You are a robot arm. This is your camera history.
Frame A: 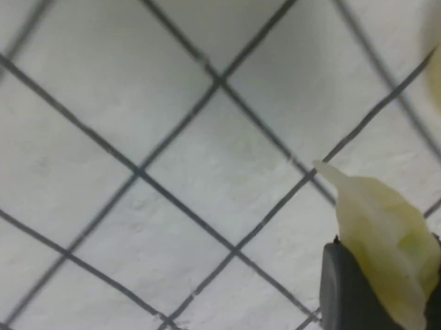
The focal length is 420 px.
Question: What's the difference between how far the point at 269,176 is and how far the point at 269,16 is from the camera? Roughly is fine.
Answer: by 2 cm

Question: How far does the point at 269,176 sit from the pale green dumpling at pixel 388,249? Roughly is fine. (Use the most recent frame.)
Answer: Best guess: 7 cm.

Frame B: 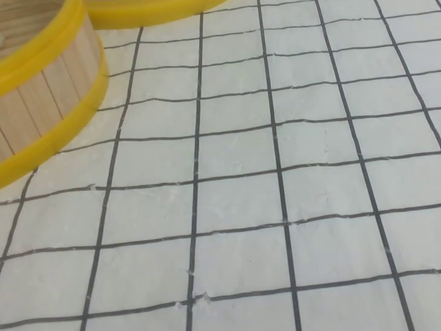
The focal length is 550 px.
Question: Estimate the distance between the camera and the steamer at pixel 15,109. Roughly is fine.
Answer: It's roughly 32 cm from the lens.

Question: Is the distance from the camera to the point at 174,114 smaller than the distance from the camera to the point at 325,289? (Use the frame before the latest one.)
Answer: no

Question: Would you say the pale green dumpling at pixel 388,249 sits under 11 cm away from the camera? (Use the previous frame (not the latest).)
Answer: yes

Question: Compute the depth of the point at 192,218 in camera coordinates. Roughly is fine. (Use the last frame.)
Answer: Somewhere near 29 cm.

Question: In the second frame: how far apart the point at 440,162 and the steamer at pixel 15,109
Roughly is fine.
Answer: I get 24 cm.

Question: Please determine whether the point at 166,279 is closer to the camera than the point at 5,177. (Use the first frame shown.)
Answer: no

